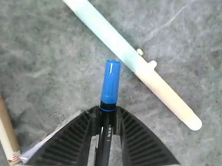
Could you check which is nearer to the camera, the spot at pixel <57, 127> or the blue cap at <110, 83>? The blue cap at <110, 83>.
What's the z-distance of the spot at pixel <26, 113> from the camera? 0.158 metres.
At what distance from the camera does the spot at pixel <46, 98> appear? 0.154 metres.
I'd like the distance from the camera to the spot at pixel <36, 52>. 0.144 metres.
Depth estimate for the spot at pixel <77, 42>, please. 0.141 metres.
The spot at pixel <109, 87> or the spot at pixel <8, 162>, which one's closer? The spot at pixel <109, 87>.
Distance from the spot at pixel <8, 162> to the spot at pixel <46, 98>? 0.064 metres.
